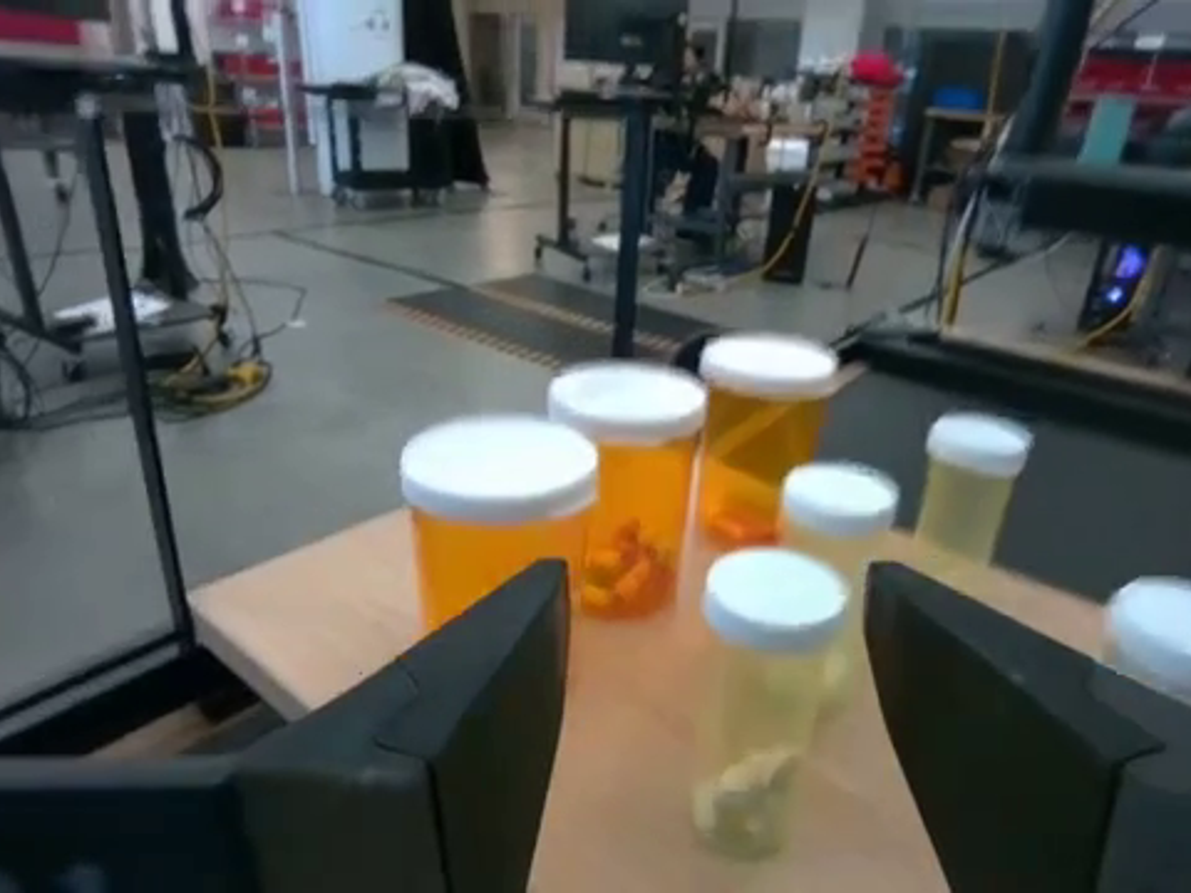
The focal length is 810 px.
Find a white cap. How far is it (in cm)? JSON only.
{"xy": [499, 470], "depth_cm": 18.4}
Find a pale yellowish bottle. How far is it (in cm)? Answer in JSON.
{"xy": [978, 445], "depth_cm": 22.8}
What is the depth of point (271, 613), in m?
0.236
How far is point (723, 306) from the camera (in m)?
3.660
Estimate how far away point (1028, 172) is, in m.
0.817
